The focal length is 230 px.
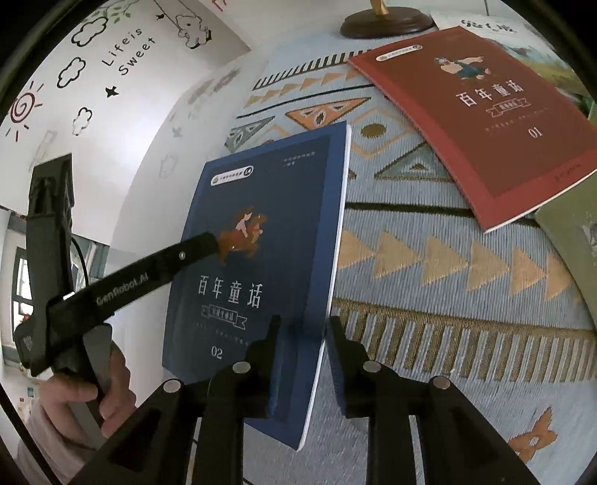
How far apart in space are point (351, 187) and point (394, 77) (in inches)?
4.96

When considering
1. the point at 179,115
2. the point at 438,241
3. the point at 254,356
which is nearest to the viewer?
the point at 254,356

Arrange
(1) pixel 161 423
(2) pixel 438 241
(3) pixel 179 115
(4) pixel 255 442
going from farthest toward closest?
1. (3) pixel 179 115
2. (4) pixel 255 442
3. (2) pixel 438 241
4. (1) pixel 161 423

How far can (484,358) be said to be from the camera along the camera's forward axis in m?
0.08

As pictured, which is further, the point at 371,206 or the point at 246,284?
the point at 246,284

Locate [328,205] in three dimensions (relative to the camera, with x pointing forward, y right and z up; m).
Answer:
(0.141, 0.017, 0.037)

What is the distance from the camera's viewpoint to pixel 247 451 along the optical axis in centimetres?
13.3

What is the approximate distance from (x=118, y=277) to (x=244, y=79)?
368mm

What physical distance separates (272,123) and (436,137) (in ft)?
0.52

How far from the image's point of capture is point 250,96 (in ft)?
0.80

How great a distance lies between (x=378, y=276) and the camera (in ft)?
0.40

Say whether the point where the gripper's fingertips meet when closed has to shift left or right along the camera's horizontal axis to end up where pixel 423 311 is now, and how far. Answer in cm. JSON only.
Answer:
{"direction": "right", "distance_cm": 6.3}

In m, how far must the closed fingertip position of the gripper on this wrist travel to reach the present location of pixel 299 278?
0.03

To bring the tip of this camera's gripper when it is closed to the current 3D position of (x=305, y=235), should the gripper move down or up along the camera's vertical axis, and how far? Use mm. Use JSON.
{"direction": "up", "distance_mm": 55}

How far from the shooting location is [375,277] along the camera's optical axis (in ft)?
0.40

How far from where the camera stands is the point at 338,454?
0.342 ft

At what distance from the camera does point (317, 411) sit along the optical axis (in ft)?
0.39

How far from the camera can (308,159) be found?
0.520 ft

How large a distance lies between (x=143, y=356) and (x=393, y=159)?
341 millimetres

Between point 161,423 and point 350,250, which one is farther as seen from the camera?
point 350,250

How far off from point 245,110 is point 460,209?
0.867 ft

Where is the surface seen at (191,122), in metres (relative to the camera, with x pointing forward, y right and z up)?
(0.335, -0.205, 0.265)

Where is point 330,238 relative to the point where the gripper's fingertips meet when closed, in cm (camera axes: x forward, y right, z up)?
(0.7, 1.6, 5.2)

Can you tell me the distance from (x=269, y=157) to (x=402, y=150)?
10.8cm

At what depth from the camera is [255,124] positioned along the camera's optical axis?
0.22 meters

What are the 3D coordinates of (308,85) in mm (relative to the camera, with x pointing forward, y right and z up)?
(195, 8, 194)

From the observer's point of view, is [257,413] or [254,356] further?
[254,356]
